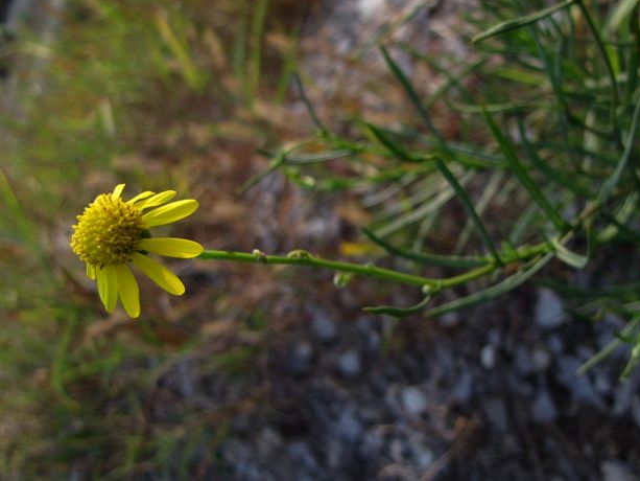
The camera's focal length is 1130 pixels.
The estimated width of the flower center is 10 mm.
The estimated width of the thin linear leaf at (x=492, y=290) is 2 mm.
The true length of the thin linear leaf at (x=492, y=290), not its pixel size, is 20 mm.
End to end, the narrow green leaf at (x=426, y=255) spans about 19 mm.
